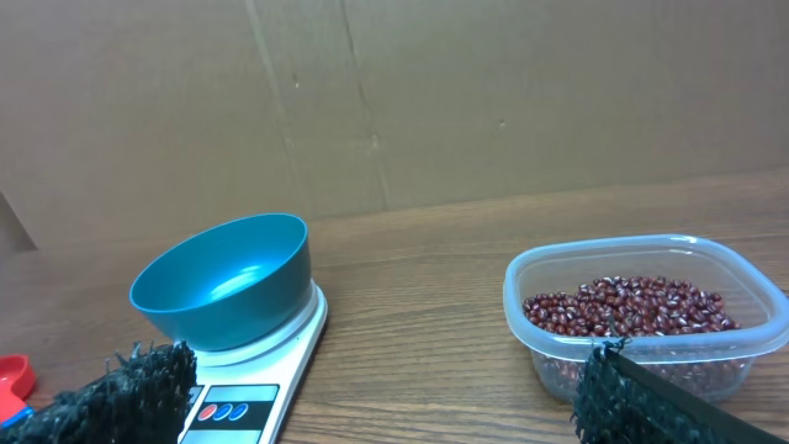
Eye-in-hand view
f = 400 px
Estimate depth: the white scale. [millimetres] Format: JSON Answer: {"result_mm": 341}
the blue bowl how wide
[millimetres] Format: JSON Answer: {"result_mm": 138}
